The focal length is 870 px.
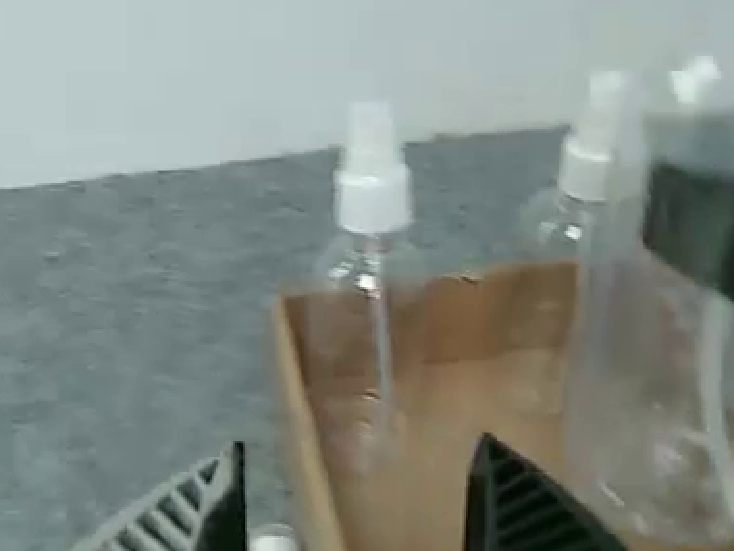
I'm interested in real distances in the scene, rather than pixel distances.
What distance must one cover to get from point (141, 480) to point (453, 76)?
327 millimetres

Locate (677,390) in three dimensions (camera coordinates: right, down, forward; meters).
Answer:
(0.059, 0.022, 0.166)

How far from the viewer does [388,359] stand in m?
0.354

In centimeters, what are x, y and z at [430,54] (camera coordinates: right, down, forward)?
(3.9, -13.6, 54.8)

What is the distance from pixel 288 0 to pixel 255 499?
0.293 meters

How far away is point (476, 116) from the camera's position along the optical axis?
0.582m

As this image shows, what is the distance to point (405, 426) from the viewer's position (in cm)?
39.4

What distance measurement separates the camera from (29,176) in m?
0.538

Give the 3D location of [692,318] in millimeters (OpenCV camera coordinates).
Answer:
(57, 8, 155)

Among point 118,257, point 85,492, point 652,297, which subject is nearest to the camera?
point 652,297

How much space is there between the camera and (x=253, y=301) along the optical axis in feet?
1.527

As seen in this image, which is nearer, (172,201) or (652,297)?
(652,297)

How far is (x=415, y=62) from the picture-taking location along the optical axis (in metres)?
0.549

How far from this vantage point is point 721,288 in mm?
133

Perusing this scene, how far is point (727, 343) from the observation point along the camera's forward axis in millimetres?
155

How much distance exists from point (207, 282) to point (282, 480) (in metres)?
0.150

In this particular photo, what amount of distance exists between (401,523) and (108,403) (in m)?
0.149

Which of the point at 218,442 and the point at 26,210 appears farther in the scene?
the point at 26,210

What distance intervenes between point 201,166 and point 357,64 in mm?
118

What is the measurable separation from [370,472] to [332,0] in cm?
28.2

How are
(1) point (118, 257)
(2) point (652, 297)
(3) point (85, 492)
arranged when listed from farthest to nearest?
1. (1) point (118, 257)
2. (3) point (85, 492)
3. (2) point (652, 297)

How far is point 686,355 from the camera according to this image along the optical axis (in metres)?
0.160

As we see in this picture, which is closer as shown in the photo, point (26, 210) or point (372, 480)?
point (372, 480)
